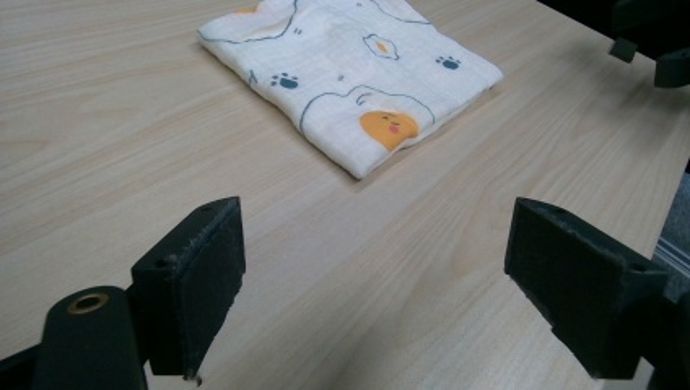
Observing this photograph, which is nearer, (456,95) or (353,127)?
(353,127)

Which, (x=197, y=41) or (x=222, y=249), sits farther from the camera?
(x=197, y=41)

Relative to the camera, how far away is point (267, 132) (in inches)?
7.28

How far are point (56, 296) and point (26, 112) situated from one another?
0.100m

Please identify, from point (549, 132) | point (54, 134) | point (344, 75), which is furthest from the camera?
point (549, 132)

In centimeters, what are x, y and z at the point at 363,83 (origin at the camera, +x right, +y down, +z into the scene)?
(1.2, -6.5, 20.6)

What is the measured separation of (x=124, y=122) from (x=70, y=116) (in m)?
0.024

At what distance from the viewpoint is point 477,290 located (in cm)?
15.0

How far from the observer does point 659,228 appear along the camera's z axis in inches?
7.68

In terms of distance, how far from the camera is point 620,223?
192 mm

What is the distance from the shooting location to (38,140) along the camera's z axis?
6.15 inches

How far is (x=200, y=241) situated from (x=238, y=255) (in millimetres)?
19

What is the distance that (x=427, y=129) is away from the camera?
0.200m

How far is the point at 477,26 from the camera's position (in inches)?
12.19

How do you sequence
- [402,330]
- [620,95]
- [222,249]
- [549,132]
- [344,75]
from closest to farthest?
[222,249] < [402,330] < [344,75] < [549,132] < [620,95]

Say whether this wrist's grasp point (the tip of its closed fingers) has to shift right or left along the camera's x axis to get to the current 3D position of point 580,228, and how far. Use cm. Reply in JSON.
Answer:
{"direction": "right", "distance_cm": 4.0}

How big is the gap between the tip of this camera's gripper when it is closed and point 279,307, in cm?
5.3

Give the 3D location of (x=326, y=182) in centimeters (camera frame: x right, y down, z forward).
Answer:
(-0.8, -0.6, 17.1)

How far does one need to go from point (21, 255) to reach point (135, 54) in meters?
0.130

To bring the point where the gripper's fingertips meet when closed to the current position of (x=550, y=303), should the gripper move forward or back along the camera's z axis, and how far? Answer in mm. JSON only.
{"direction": "back", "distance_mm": 34}

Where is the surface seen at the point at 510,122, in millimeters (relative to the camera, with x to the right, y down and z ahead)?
(109, -47, 230)

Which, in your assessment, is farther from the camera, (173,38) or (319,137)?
(173,38)

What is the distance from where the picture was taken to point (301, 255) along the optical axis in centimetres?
14.5

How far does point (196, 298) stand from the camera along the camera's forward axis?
2.70 inches

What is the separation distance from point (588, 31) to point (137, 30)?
0.403m

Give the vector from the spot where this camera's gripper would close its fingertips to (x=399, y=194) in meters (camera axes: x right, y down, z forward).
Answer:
(0.017, -0.007, 0.063)
